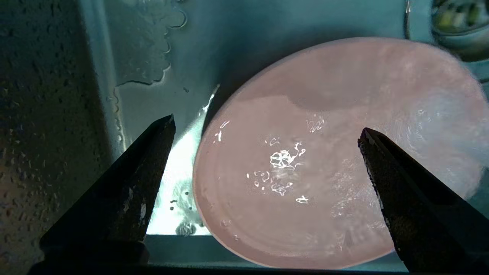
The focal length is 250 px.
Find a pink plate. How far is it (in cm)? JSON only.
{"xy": [287, 203], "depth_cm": 18.7}
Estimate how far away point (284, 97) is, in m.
0.145
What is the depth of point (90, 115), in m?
0.146
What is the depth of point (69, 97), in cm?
12.8
